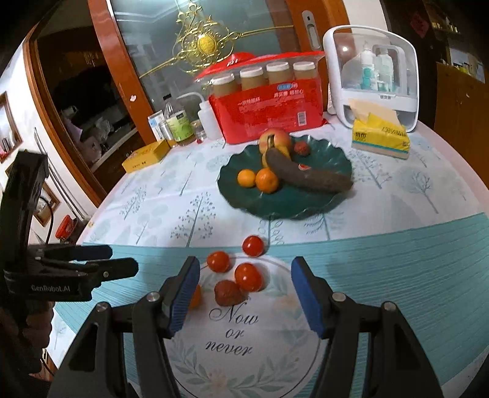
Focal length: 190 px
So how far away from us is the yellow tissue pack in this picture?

That's 11.2 in.

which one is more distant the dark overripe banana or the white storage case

the white storage case

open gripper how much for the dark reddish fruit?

roughly 1.2 in

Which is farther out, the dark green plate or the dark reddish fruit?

The dark green plate is further.

